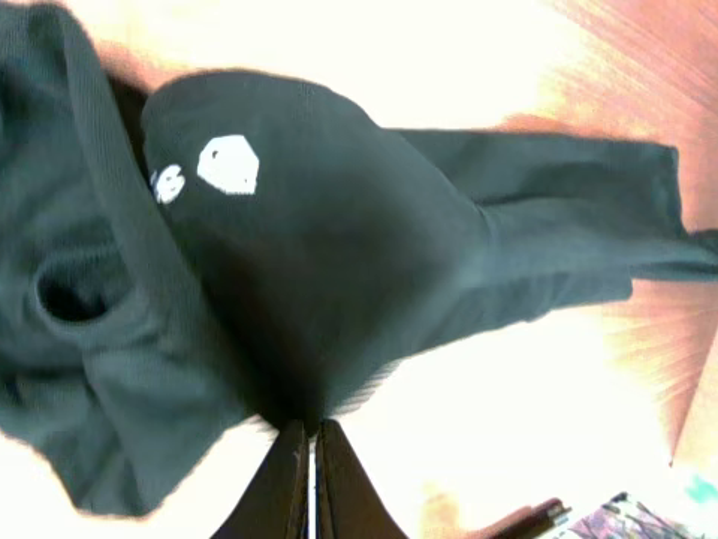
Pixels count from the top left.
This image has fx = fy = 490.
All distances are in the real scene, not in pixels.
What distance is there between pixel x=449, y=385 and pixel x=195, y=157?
Somewhere around 0.284m.

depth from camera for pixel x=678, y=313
Somewhere near 0.682m.

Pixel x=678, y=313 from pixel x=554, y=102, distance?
approx 0.443m

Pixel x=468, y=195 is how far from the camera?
0.332m or so.

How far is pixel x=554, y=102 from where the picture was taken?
Close to 0.390m.

